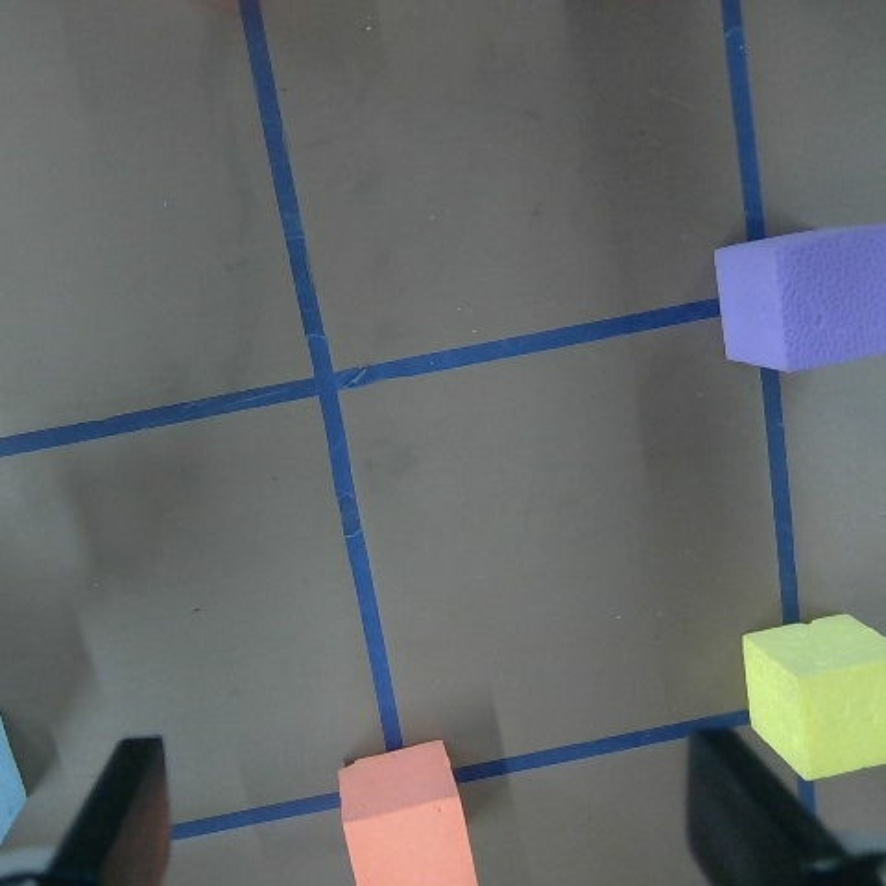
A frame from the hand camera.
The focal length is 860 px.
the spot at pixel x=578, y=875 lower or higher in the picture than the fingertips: Lower.
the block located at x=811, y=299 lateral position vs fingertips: Right: 19.5 cm.
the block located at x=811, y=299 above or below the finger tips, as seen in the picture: Above.
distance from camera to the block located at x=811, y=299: 39.3 cm.
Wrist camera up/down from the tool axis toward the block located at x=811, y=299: Up.
